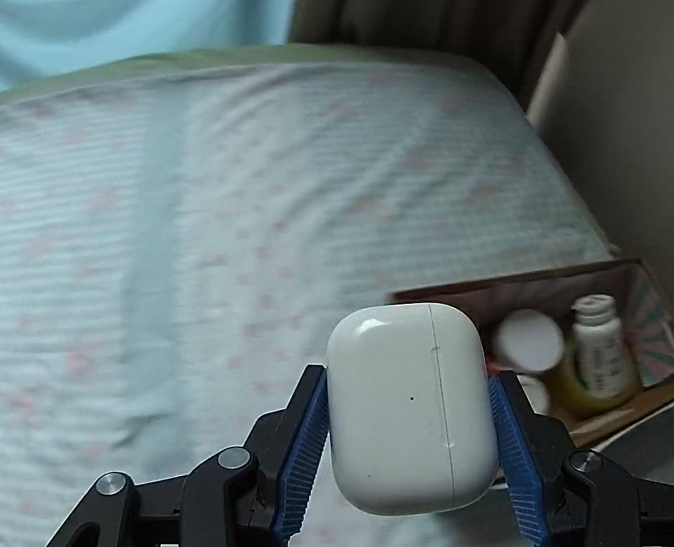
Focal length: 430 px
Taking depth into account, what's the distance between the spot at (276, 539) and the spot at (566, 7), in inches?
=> 38 inches
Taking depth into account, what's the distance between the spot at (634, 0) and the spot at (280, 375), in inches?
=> 34 inches
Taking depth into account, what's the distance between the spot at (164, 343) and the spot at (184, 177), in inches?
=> 9 inches
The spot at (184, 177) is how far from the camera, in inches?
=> 21 inches
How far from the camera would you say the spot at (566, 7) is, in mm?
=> 657 millimetres
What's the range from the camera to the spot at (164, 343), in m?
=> 0.42 metres
